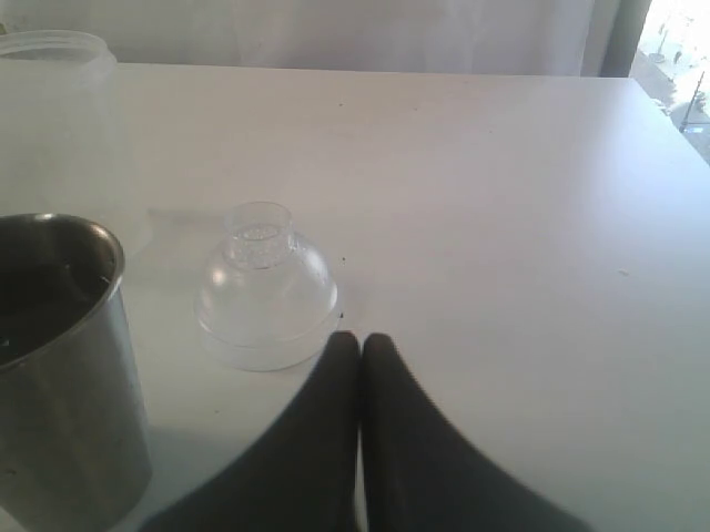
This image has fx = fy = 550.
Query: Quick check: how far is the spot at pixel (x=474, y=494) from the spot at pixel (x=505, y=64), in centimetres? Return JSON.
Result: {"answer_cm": 78.6}
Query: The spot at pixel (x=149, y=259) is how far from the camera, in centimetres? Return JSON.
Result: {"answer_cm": 41.0}
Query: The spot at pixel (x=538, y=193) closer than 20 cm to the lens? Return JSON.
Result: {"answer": false}
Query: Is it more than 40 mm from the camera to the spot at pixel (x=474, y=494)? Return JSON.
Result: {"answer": true}
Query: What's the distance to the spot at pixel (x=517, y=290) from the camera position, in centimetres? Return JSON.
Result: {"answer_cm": 38.2}
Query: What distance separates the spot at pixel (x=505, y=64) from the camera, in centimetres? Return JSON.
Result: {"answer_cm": 77.2}
